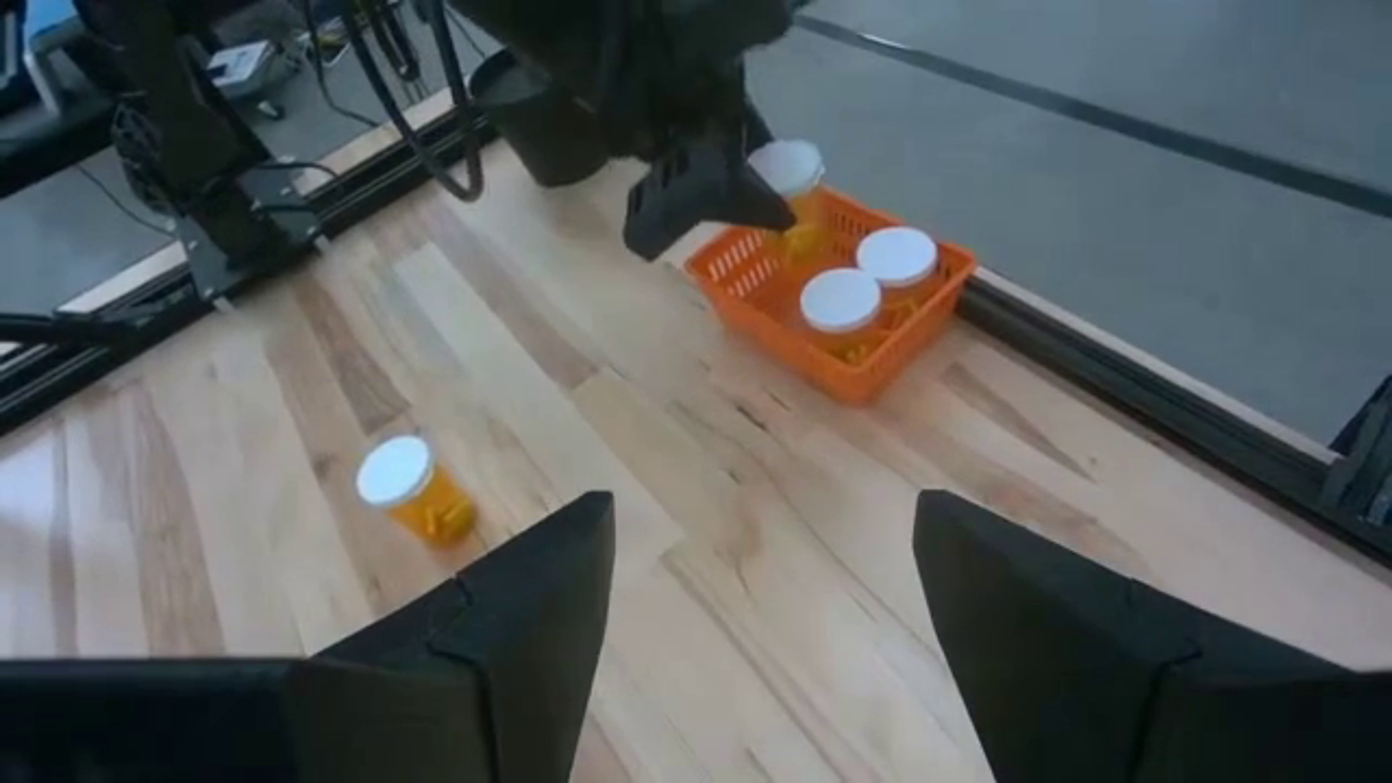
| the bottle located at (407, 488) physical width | 40 mm |
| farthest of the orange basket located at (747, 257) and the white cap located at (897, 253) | the orange basket |
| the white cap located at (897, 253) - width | 44 mm |
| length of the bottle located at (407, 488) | 77 mm |
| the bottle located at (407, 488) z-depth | 393 mm |
